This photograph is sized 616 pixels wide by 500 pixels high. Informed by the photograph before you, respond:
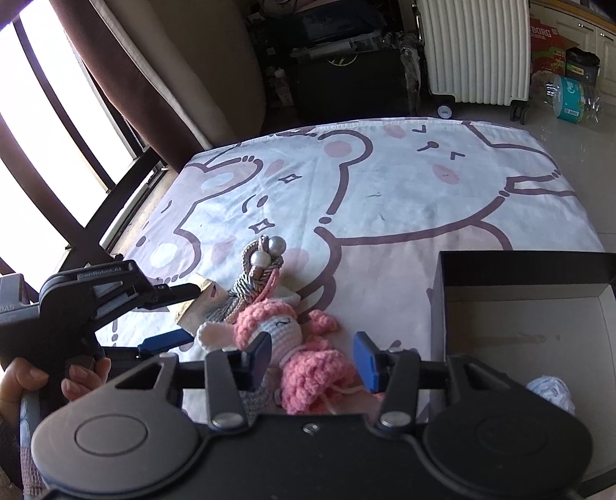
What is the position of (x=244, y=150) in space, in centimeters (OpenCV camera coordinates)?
(-13.2, -22.0, 49.7)

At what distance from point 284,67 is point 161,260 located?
0.706m

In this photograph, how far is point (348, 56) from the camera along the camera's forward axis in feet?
2.098

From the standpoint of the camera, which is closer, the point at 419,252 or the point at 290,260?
the point at 419,252

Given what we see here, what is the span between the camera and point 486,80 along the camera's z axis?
24.01 inches

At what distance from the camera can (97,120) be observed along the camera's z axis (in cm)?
46.3

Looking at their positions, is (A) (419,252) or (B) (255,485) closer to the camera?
(B) (255,485)

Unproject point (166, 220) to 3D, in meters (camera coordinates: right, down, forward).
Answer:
(-0.256, -0.080, 0.445)

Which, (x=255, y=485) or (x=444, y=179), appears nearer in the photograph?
(x=255, y=485)

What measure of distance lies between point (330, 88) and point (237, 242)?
617 millimetres

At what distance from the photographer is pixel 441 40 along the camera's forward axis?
22.05 inches

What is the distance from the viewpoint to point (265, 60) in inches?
35.66

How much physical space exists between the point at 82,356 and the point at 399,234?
31.2cm

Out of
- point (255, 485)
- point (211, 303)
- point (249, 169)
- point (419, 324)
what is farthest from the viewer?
point (249, 169)

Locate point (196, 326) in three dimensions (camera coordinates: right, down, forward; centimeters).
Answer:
(-10.7, 5.4, 24.1)

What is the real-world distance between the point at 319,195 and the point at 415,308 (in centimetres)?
19.9

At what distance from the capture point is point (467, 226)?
10.84 inches

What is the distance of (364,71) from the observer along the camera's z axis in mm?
656

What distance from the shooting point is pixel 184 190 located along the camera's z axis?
0.492 metres

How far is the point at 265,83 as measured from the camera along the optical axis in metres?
0.860

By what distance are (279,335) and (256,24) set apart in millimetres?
1128

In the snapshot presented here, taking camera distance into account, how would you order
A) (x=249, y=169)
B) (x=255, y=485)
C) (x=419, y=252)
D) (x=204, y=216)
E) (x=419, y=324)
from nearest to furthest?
(x=255, y=485), (x=419, y=324), (x=419, y=252), (x=204, y=216), (x=249, y=169)

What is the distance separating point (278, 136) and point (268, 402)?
466 millimetres
